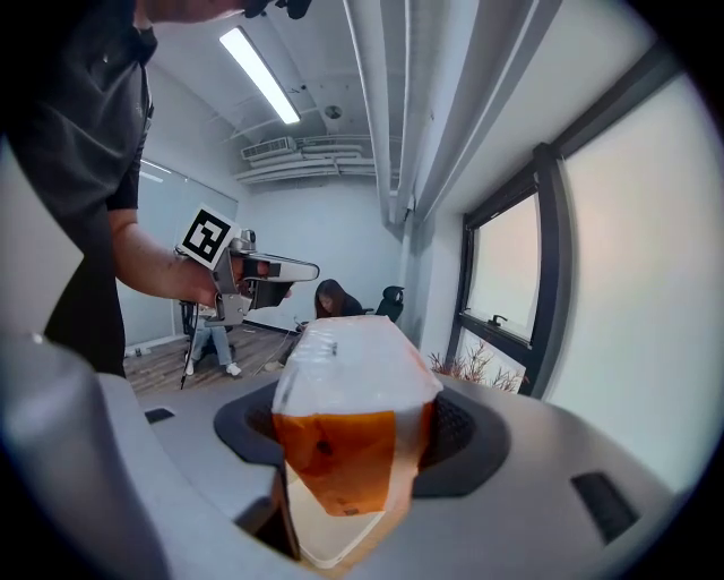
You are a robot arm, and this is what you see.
deeper object, point (285, 280) vs point (494, 281): point (494, 281)
larger camera distance point (242, 214) or point (442, 344): point (242, 214)
depth of point (252, 180) (m): 2.48
point (465, 288) camera depth (m): 1.29
distance from camera to point (336, 205) (m): 2.59
est. distance point (465, 288) to point (336, 205) (m): 2.26
